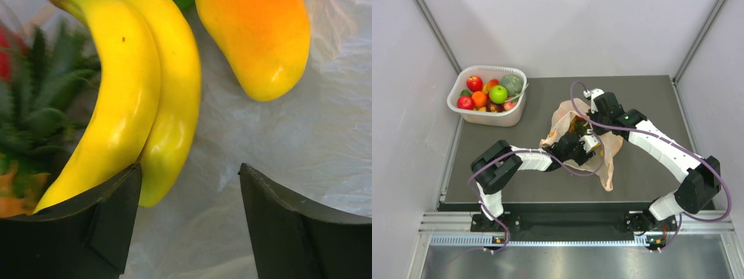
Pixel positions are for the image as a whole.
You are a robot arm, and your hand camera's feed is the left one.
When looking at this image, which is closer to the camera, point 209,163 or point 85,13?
point 85,13

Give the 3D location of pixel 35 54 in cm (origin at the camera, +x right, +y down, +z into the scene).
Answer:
(-10.5, -5.9, 15.4)

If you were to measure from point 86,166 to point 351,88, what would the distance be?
182mm

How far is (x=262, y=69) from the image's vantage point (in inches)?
5.45

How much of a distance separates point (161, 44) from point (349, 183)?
15.0 cm

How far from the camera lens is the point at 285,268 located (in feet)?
0.253

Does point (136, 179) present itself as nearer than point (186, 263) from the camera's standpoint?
Yes

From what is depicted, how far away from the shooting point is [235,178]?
166 millimetres

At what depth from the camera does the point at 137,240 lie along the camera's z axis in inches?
6.81

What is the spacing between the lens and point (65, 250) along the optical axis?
2.41 inches

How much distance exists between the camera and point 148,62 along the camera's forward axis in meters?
0.125

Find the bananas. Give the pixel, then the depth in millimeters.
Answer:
(134, 87), 121 millimeters

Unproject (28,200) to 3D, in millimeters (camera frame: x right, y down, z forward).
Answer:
(-97, 37, 136)

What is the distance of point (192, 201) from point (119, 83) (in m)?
0.098

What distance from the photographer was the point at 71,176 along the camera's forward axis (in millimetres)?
120

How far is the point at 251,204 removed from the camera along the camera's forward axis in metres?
0.122

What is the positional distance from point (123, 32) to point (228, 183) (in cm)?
12.0

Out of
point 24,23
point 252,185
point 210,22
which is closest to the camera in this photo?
point 252,185
